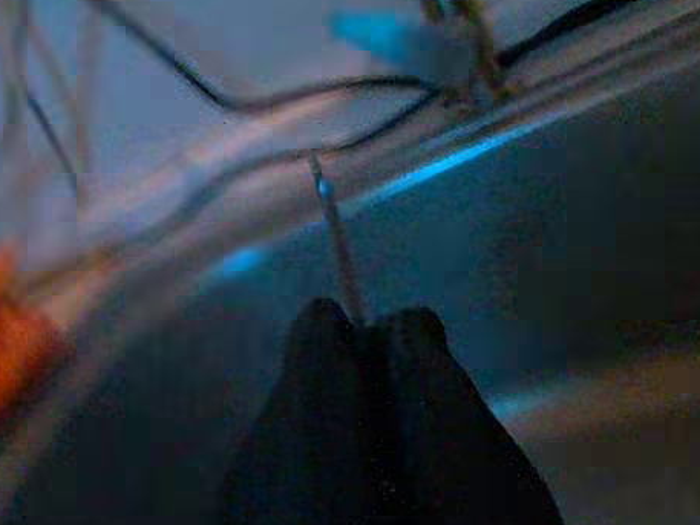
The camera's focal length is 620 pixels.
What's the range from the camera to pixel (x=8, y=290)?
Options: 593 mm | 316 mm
316 mm
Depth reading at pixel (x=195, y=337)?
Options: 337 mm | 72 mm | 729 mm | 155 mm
337 mm
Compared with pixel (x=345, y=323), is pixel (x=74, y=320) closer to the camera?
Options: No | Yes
No
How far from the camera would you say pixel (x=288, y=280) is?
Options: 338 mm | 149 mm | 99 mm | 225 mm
338 mm
